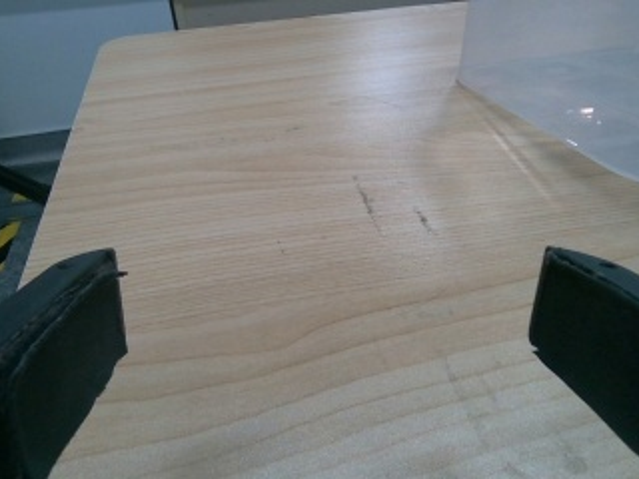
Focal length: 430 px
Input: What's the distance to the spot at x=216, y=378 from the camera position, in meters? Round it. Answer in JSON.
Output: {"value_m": 0.18}
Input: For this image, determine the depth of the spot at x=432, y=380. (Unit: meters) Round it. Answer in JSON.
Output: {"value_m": 0.18}
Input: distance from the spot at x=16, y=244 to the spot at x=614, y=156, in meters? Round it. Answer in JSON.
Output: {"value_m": 1.40}
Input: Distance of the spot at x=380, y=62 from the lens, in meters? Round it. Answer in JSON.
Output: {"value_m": 0.41}
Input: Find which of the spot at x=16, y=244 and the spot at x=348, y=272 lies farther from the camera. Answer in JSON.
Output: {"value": "spot at x=16, y=244"}
